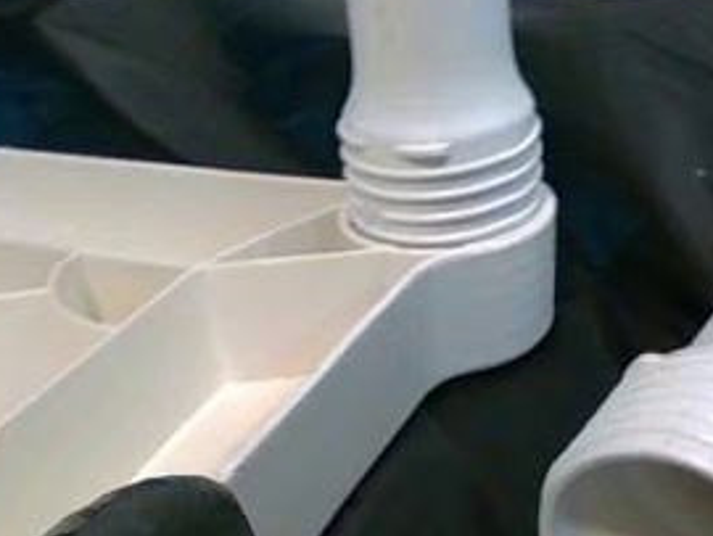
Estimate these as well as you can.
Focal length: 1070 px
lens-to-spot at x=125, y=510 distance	87mm
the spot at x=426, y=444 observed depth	241mm
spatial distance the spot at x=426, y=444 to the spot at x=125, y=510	159mm
